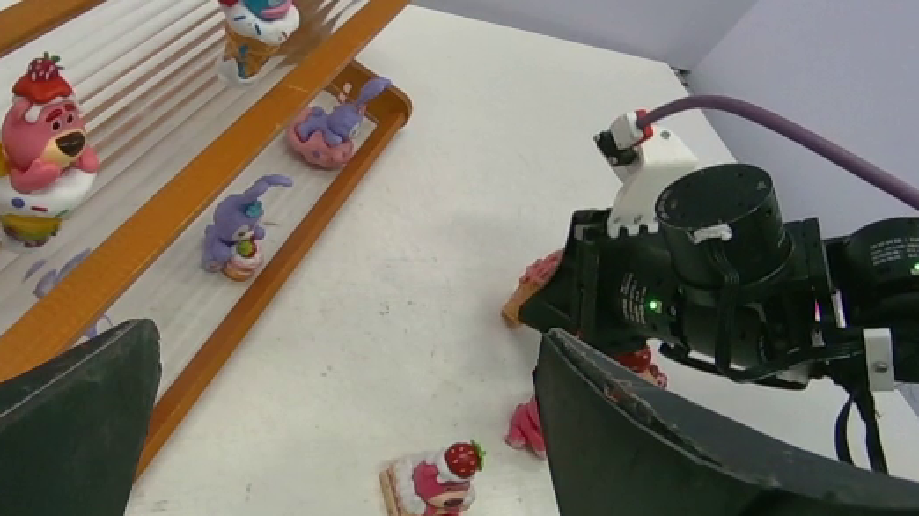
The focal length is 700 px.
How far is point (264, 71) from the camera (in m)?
0.399
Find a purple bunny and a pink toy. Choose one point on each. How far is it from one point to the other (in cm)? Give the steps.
Purple bunny: at (236, 219), depth ≈ 46.6 cm
Pink toy: at (44, 129), depth ≈ 23.7 cm
Difference across the image ≈ 2.9 cm
Depth difference = 46.6 − 23.7 = 22.9 cm
Total distance = √(difference across the image² + depth difference²) = √(2.9² + 22.9²) = 23.1 cm
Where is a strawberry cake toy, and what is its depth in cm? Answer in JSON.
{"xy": [37, 173], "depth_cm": 24.0}
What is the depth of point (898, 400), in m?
0.764
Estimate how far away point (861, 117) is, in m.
0.865
